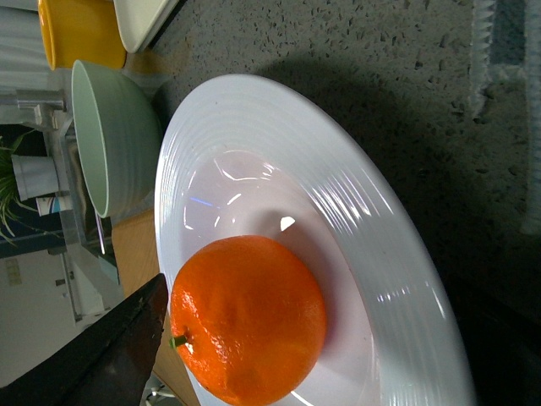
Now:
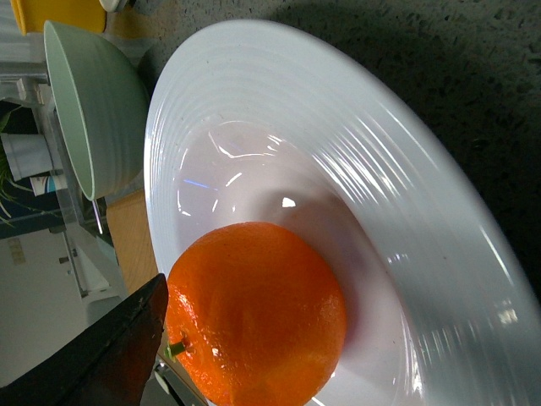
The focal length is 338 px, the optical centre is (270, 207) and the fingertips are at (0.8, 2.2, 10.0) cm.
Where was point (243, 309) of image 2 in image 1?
[237, 304]
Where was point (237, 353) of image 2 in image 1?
[231, 339]
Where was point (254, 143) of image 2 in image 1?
[252, 169]
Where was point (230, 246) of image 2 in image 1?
[229, 253]
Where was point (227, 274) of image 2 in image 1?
[226, 275]
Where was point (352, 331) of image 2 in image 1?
[330, 333]
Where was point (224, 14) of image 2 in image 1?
[231, 62]
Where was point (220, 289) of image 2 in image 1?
[219, 287]
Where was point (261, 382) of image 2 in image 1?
[251, 367]
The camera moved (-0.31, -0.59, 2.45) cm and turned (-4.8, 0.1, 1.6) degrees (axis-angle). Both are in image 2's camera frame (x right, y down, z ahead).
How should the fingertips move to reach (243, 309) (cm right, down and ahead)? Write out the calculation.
In image 1: (237, 304)
Lens distortion: small
Without the rotation = (237, 304) rotated by (4.8, -0.1, -1.6) degrees = (239, 275)
Disparity in y = 275 - 309 = -34 px
Pixels from centre = 275 - 207 = 68 px
Depth = (focal length * move down - pixels from centre * move ahead) / disparity = (338 * (-0.59) - 68 * 2.45) / (-34) = (-199.42 - 166.6) / (-34) = -366.02 / (-34) = 10.8 cm
Right of the camera = (x - centre x) * depth / focal length = (243 - 270) * 10.8 / 338 = -0.9 cm
Down from the camera = (y - centre y) * depth / focal length = (309 - 207) * 10.8 / 338 = 3.3 cm
From the fingertips = (right, down, depth) - fingertips = (-0.9, 3.3, 10.8) - (0.8, 2.2, 10.0) = (-1.7, 1.1, 0.8) cm
Would closing now pinch that exact spot? maybe
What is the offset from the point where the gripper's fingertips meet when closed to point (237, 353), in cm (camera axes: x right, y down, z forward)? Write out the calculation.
In image 1: (231, 339)
Lens distortion: small
Without the rotation = (231, 339) rotated by (4.8, -0.1, -1.6) degrees = (235, 308)
Disparity in y = 308 - 353 = -45 px
Pixels from centre = 308 - 207 = 101 px
Depth = (focal length * move down - pixels from centre * move ahead) / disparity = (338 * (-0.59) - 101 * 2.45) / (-45) = (-199.42 - 247.45) / (-45) = -446.87 / (-45) = 9.9 cm
Right of the camera = (x - centre x) * depth / focal length = (237 - 270) * 9.9 / 338 = -1.0 cm
Down from the camera = (y - centre y) * depth / focal length = (353 - 207) * 9.9 / 338 = 4.3 cm
From the fingertips = (right, down, depth) - fingertips = (-1.0, 4.3, 9.9) - (0.8, 2.2, 10.0) = (-1.8, 2.1, -0.1) cm
Would closing now pinch that exact spot? maybe
